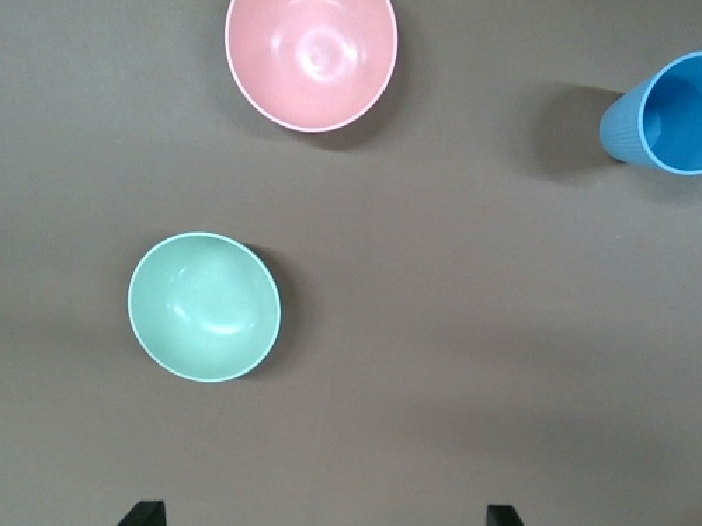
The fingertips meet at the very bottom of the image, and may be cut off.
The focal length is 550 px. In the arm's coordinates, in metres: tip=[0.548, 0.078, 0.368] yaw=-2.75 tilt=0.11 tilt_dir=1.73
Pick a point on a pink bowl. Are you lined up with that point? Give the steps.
Pink bowl: pixel (312, 44)
Going straight down, the gripper lands at: (361, 298)
Gap right in the picture ≈ -0.039 m
Gap up in the picture ≈ 0.226 m
Picture right, in the arm's axes = (cos(yaw), sin(yaw)) = (cos(-2.75), sin(-2.75)) = (-0.924, -0.382)
Picture up, in the arm's axes = (-sin(yaw), cos(yaw)) = (0.382, -0.924)
Move = gap right × picture right + gap up × picture up = -0.039 × (-0.924, -0.382) + 0.226 × (0.382, -0.924) = (0.122, -0.194) m
Goal = tip + move = (0.548, 0.078) + (0.122, -0.194) = (0.670, -0.116) m
Distance to move = √(0.122² + (-0.194)²) = 0.229 m
Lined up (within 0.02 m)? 0.229 ≥ 0.02, so no
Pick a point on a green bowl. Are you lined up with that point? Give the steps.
Green bowl: pixel (202, 296)
Going straight down, the gripper lands at: (361, 298)
Gap right in the picture ≈ -0.153 m
Gap up in the picture ≈ 0.004 m
Picture right, in the arm's axes = (cos(yaw), sin(yaw)) = (cos(-2.75), sin(-2.75)) = (-0.924, -0.382)
Picture up, in the arm's axes = (-sin(yaw), cos(yaw)) = (0.382, -0.924)
Move = gap right × picture right + gap up × picture up = -0.153 × (-0.924, -0.382) + 0.004 × (0.382, -0.924) = (0.143, 0.055) m
Goal = tip + move = (0.548, 0.078) + (0.143, 0.055) = (0.691, 0.133) m
Distance to move = √(0.143² + 0.055²) = 0.153 m
Lined up (within 0.02 m)? 0.153 ≥ 0.02, so no
